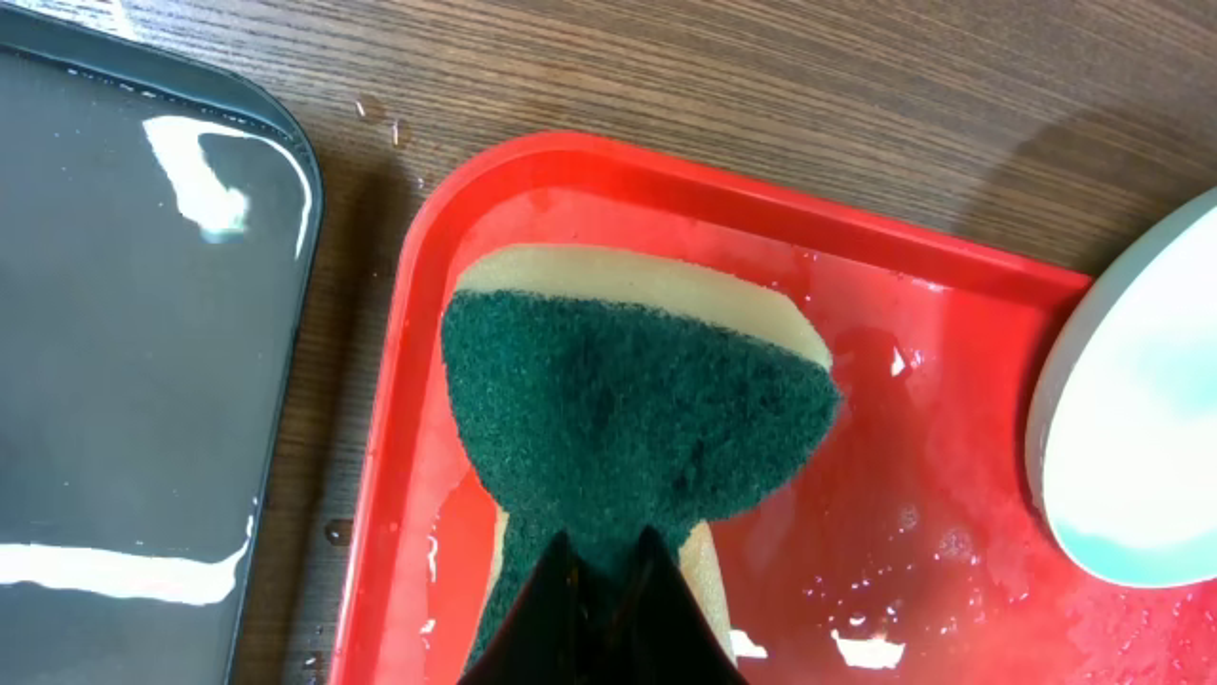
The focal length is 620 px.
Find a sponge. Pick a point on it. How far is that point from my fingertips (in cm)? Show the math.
Where the fingertips would meet: pixel (604, 563), depth ≈ 9.5 cm
Sponge: pixel (643, 396), depth ≈ 9.1 cm
Ahead = object depth - fingertip depth = 9.1 - 9.5 = -0.4 cm
Right of the fingertips ≈ 0.6 cm
Down from the fingertips ≈ -2.6 cm
Total distance = √(ahead² + right² + down²) = √((-0.4)² + 0.6² + (-2.6)²) = 2.7 cm
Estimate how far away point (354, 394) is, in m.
0.191
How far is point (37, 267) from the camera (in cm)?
16.2
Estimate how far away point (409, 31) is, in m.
0.173
